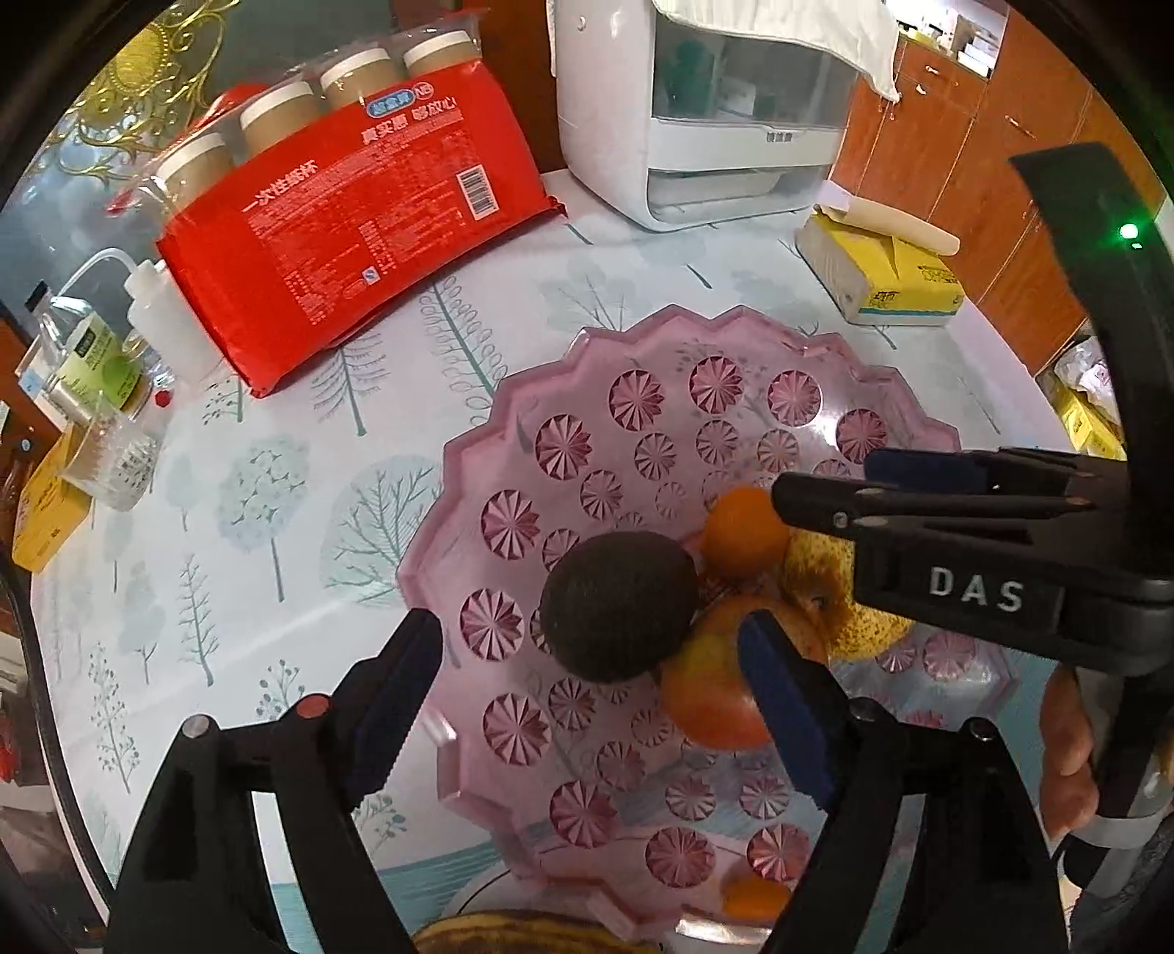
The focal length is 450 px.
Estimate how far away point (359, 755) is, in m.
0.067
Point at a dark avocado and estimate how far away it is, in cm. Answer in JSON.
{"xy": [621, 597], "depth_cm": 15.7}
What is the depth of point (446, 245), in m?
0.285
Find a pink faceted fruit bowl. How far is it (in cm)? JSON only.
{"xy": [593, 796], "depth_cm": 14.7}
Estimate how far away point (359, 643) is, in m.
0.209
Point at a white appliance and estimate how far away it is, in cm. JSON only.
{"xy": [682, 147], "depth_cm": 24.6}
